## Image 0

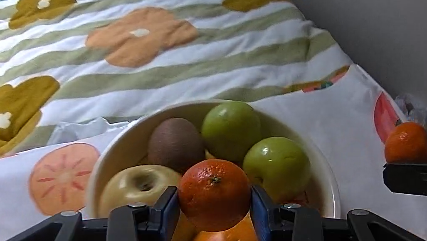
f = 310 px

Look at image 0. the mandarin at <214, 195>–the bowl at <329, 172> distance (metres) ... 0.153
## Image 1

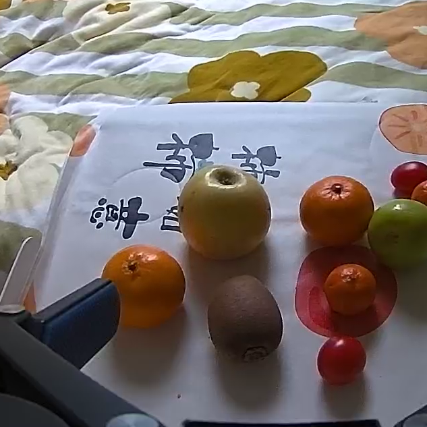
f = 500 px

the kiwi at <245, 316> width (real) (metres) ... 0.050
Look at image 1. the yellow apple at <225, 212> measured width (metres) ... 0.072
